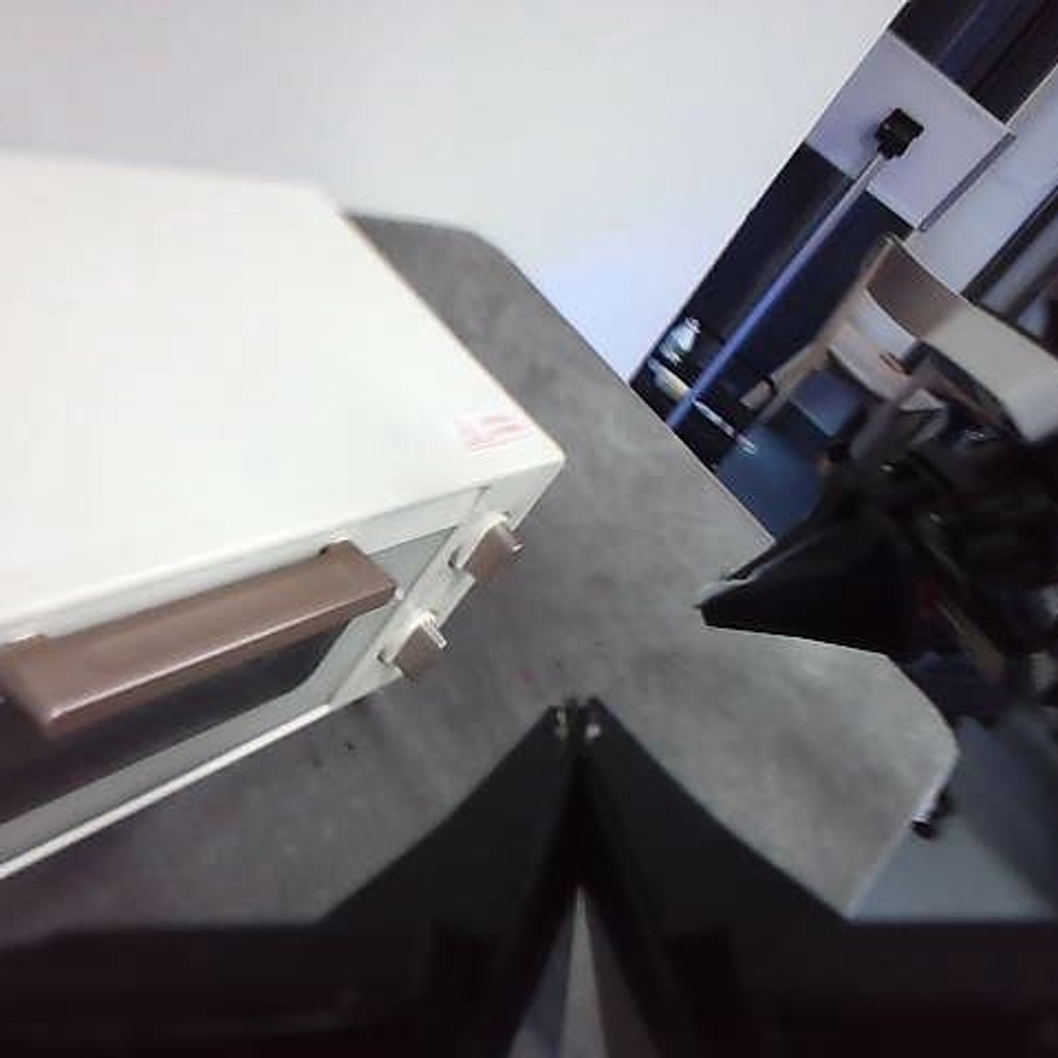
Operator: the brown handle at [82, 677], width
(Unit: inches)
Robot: 1.0 in.
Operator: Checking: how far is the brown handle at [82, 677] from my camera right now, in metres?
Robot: 0.263 m.
